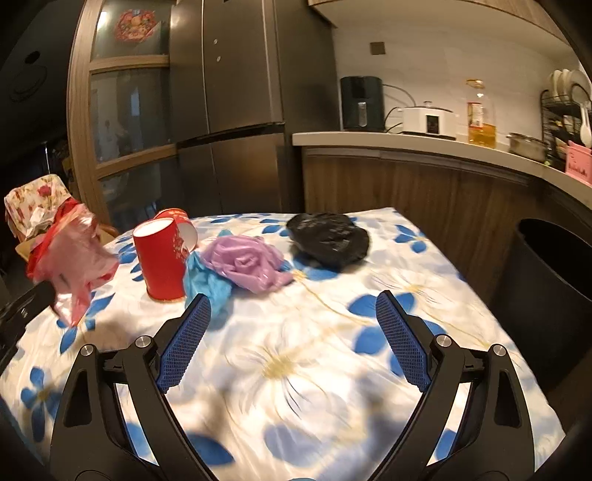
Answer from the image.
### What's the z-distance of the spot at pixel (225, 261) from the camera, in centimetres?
Approx. 21.9 centimeters

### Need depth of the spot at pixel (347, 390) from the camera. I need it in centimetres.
Approx. 12.8 centimeters

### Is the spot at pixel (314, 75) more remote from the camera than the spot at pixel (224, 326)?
Yes

